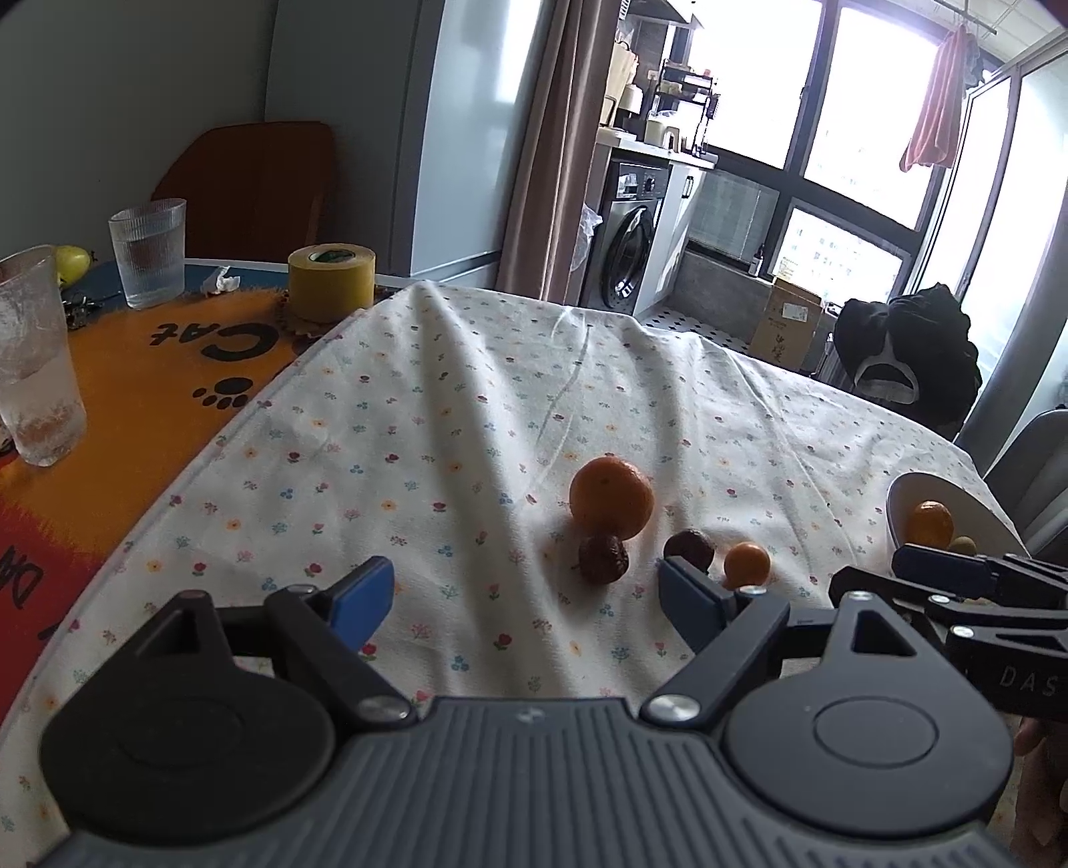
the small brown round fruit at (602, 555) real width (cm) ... 2.3
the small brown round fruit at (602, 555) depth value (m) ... 0.219
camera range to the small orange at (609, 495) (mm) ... 238
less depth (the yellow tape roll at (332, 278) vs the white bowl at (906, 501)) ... white bowl
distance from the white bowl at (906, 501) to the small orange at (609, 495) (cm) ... 24.0
